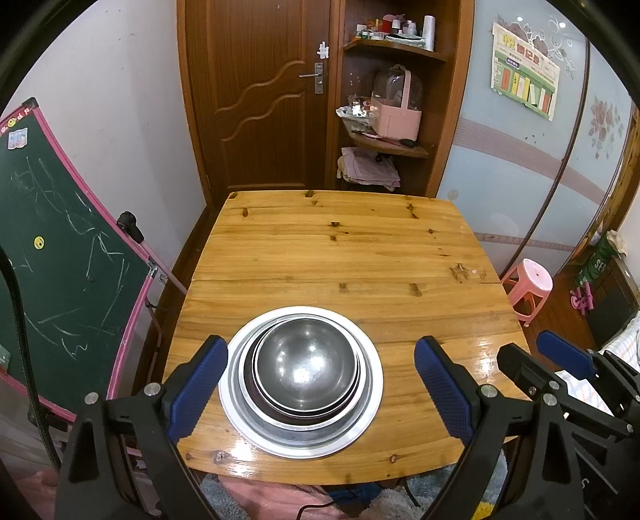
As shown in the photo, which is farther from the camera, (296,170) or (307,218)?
(296,170)

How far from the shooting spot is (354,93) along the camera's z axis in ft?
3.565

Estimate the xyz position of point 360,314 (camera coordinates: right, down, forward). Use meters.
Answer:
(0.069, 0.071, 0.399)

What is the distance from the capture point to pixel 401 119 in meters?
0.812

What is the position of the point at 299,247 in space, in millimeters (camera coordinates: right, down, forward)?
(-38, -50, 503)

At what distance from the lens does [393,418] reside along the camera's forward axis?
11.26 inches

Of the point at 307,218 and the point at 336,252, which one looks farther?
the point at 307,218

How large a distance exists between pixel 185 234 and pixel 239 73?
3.345 feet

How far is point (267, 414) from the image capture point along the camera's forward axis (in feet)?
0.774

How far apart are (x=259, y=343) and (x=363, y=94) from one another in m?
1.381

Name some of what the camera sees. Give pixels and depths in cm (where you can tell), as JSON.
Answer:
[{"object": "white plate", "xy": [369, 404], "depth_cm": 28.5}, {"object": "wooden table", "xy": [340, 248], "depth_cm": 50.3}, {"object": "brown door", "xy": [260, 100], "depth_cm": 112.7}, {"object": "green chalkboard easel", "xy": [60, 260]}]

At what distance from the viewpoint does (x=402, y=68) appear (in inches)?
26.66

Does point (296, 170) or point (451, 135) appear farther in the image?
point (296, 170)

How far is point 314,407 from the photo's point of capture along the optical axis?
230 millimetres

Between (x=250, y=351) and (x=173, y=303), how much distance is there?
1121 mm

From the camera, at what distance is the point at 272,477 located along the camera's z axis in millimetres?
228

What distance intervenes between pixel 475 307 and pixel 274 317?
1.236 ft

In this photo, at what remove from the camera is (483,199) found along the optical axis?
907 mm
